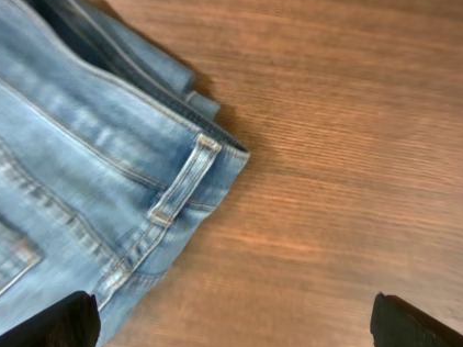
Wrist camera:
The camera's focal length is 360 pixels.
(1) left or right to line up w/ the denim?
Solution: left
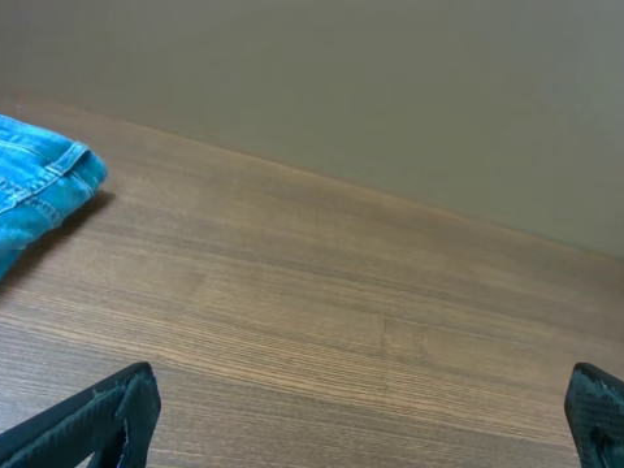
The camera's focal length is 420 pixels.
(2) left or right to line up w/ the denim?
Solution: left
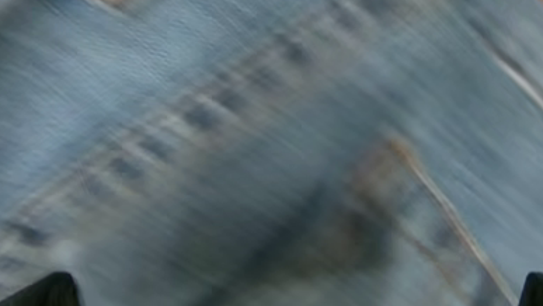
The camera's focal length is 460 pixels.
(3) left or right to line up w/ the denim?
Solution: left
